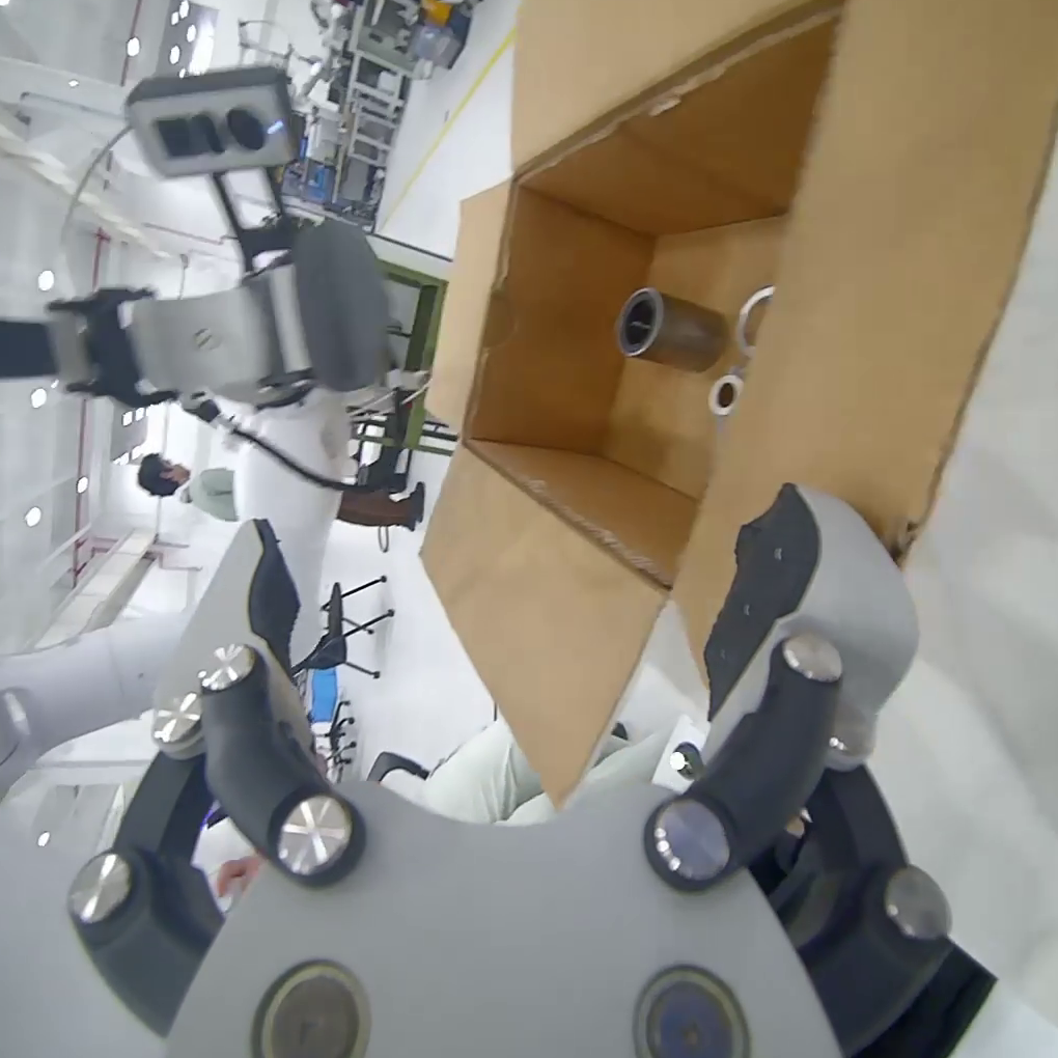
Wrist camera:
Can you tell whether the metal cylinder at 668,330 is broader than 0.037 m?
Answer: yes
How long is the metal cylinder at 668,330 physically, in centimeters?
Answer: 9.0 cm
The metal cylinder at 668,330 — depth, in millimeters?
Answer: 363 mm
